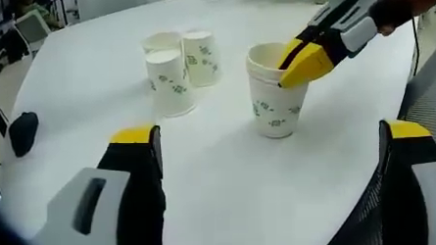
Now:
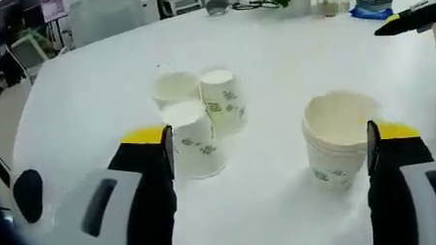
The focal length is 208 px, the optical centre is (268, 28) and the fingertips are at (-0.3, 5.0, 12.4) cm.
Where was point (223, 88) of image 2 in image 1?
[200, 43]
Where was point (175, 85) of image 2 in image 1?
[161, 39]
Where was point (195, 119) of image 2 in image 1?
[171, 58]
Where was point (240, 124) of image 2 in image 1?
[213, 80]
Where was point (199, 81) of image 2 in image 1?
[182, 37]
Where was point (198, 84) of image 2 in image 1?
[181, 40]
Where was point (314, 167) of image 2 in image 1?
[257, 99]
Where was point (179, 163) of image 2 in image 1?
[155, 101]
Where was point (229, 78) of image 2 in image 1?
[207, 36]
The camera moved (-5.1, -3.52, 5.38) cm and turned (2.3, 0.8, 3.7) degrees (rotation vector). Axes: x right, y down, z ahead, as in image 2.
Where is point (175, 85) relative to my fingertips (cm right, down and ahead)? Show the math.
Match in image 1: (161, 39)
Lens distortion: too large to triangulate
Depth ≈ 25.7 cm
Right of the camera ≈ -12.7 cm
Down from the camera ≈ 7.9 cm
From the fingertips = (right, down, depth) − fingertips = (-12.7, 7.9, 25.7) − (-0.3, 5.0, 12.4) = (-12.4, 2.9, 13.3) cm
If I closed now, would that point be between the fingertips? no
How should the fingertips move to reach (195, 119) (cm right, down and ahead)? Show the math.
Match in image 1: (171, 58)
Lens distortion: too large to triangulate
Depth ≈ 18.8 cm
Right of the camera ≈ -7.4 cm
Down from the camera ≈ 9.2 cm
From the fingertips = (right, down, depth) − fingertips = (-7.4, 9.2, 18.8) − (-0.3, 5.0, 12.4) = (-7.1, 4.2, 6.4) cm
If I closed now, would that point be between the fingertips? no
